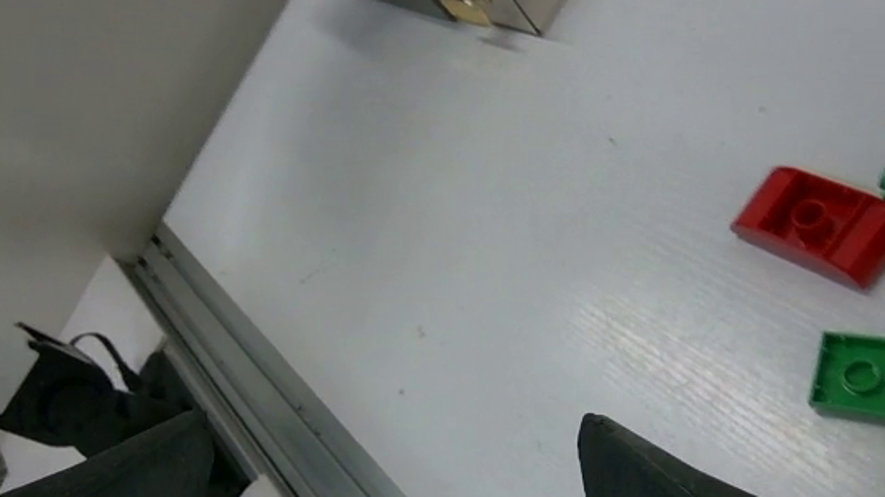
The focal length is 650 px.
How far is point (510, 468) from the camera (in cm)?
34.9
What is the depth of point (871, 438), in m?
0.25
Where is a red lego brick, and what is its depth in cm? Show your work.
Pixel: (810, 219)
Opposite edges: (805, 265), (840, 185)
Size in pixels = sqrt((840 - 805)**2 + (265 - 185)**2) = 87 px
True size ~ 3.5 cm
Distance = focal length * true size / size in pixels = 650 * 3.5 / 87 = 26.1 cm
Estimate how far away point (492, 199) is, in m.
0.41
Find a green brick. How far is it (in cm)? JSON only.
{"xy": [872, 379], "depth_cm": 25.3}
